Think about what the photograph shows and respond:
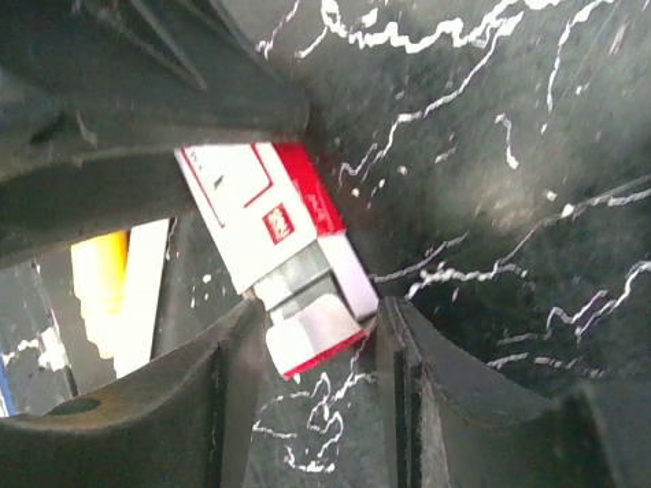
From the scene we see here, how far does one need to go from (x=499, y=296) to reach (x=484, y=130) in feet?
0.139

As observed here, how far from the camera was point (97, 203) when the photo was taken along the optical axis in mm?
155

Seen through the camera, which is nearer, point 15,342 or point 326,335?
point 326,335

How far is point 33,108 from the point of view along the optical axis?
8.5cm

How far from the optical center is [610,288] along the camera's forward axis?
12.1cm

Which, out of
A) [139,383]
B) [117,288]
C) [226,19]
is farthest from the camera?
[117,288]

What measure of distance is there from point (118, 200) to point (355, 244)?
70 mm

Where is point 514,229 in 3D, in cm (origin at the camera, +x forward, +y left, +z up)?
(13.2, -4.7, 0.4)

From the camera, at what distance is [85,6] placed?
112 millimetres

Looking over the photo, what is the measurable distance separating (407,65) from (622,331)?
8.6 centimetres

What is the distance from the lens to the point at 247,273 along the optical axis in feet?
0.534

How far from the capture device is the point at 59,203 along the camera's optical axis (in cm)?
14.7

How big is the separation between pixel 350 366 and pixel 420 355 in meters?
0.073

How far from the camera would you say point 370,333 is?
0.160 metres

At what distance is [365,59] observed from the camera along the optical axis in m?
0.151

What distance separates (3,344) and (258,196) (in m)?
0.233

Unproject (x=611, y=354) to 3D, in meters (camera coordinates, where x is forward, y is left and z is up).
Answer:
(0.122, -0.067, -0.026)

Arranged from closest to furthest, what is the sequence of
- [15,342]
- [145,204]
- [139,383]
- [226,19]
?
[139,383]
[226,19]
[145,204]
[15,342]

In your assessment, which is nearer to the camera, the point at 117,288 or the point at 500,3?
the point at 500,3

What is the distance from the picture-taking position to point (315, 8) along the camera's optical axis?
0.521ft

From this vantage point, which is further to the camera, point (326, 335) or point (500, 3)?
point (326, 335)

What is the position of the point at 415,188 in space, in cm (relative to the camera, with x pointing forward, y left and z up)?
(14.7, -2.5, 1.5)

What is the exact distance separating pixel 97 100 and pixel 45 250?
64mm
